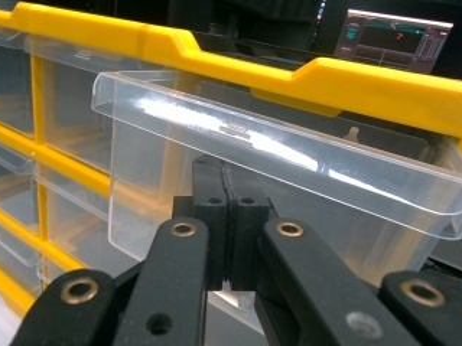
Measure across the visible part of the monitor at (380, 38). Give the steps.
True size ≈ 35.3 cm
Edge pixels: (342, 32), (440, 48)
Size in the image = √((440 − 342)² + (48 − 32)²) = 99 px
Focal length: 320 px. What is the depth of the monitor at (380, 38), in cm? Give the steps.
Depth = focal length × true size ÷ size in the image = 320 × 35.3 ÷ 99 = 114.1 cm
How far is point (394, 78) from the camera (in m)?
0.110
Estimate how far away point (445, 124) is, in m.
0.106
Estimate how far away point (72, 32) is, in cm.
18.5
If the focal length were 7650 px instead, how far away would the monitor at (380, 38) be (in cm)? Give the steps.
Depth = focal length × true size ÷ size in the image = 7650 × 35.3 ÷ 99 = 2727.7 cm
